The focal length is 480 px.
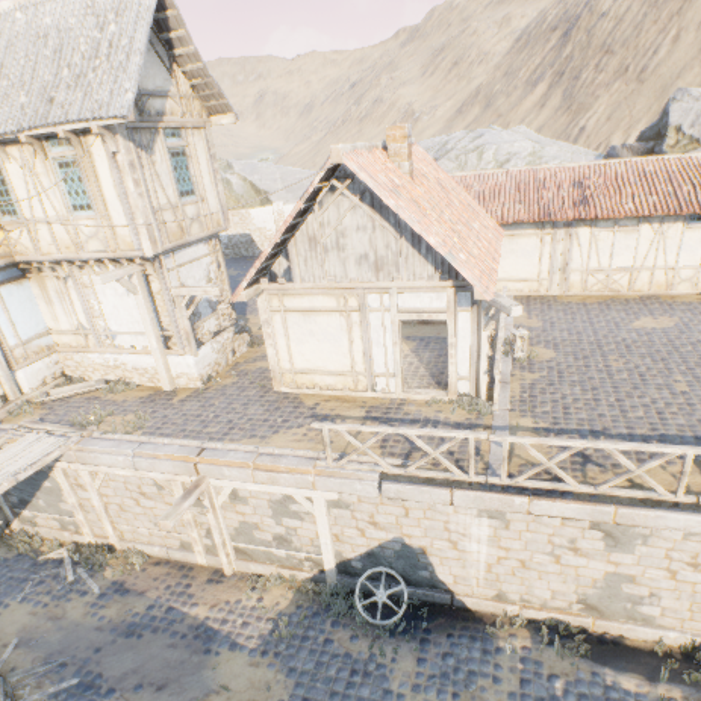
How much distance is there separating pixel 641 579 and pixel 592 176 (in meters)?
15.8

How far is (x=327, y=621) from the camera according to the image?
405 inches

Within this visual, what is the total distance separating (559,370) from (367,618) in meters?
8.30

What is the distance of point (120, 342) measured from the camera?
49.8ft

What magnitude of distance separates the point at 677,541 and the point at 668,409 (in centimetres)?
376

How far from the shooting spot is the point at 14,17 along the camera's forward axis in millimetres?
13505

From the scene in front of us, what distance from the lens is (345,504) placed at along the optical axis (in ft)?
33.2

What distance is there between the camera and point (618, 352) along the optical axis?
554 inches

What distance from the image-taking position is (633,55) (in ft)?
166

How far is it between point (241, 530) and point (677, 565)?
918 centimetres

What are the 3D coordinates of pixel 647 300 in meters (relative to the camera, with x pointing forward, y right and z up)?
(17.91, 10.98, 1.77)

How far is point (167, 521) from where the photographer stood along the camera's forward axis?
9568 millimetres

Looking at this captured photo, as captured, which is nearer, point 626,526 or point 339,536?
point 626,526

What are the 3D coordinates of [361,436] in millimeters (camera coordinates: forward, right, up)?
(11217, 259, -2064)

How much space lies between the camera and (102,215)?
42.1 feet

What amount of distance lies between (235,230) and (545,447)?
92.0 ft

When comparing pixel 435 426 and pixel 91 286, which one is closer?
pixel 435 426

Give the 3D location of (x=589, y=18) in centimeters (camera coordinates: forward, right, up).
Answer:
(6083, 2830, 3864)

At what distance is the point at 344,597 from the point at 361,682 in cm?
209

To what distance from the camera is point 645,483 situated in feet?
28.5

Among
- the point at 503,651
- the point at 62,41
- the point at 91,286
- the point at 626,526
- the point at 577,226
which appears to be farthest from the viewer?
the point at 577,226

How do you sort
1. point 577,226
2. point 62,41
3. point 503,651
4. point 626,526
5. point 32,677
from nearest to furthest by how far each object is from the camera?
point 626,526 < point 503,651 < point 32,677 < point 62,41 < point 577,226

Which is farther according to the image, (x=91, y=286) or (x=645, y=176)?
(x=645, y=176)
